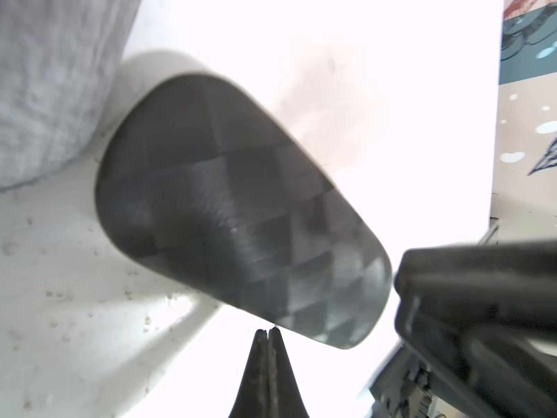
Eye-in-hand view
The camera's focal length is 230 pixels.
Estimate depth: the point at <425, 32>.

Roughly 20.7 cm.

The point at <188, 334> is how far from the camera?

Close to 10.1 cm.

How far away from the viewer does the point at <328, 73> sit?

I'd say 13.8 cm.

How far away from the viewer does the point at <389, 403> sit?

I'd say 21.6 cm.

